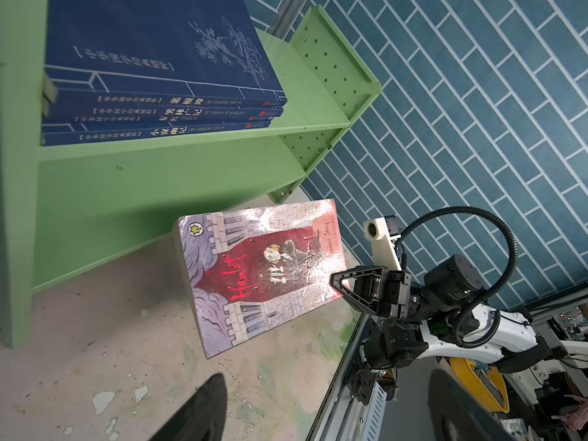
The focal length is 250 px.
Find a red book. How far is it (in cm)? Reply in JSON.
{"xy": [262, 257], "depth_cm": 29.3}
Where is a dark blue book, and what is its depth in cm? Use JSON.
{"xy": [75, 132], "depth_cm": 12.4}
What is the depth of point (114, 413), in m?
0.29
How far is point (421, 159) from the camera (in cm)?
69.8
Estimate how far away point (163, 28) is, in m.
0.15
